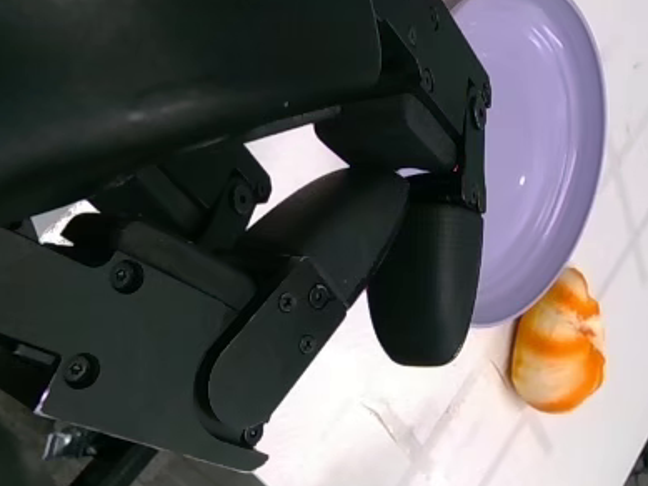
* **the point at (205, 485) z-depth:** 1.28 metres.
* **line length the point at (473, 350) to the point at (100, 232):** 0.39 metres.
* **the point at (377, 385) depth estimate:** 0.39 metres.
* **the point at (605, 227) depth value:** 0.53 metres.
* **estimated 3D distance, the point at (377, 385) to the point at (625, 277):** 0.31 metres.
